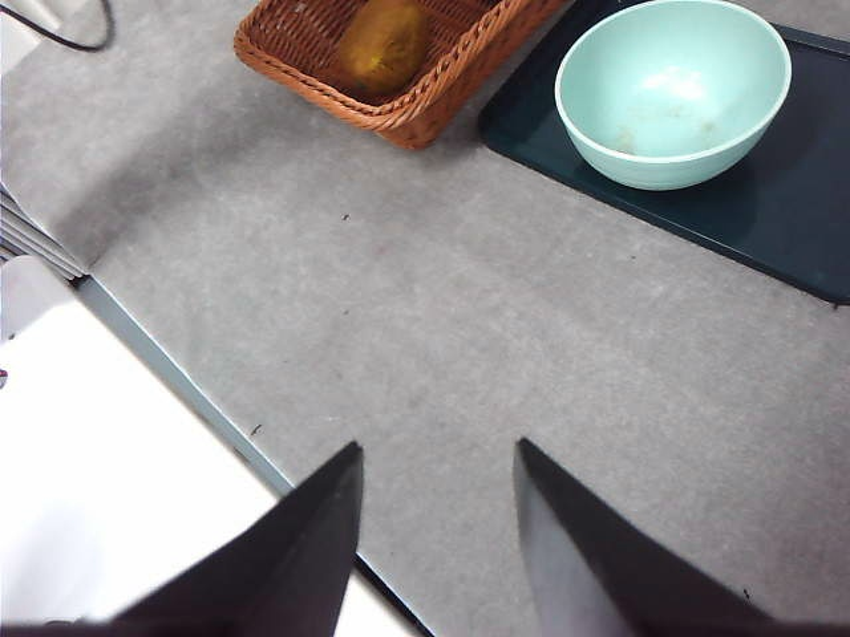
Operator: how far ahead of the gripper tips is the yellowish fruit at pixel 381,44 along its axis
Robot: 356 mm from the fingertips.
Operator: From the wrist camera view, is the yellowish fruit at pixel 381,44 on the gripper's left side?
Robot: Yes
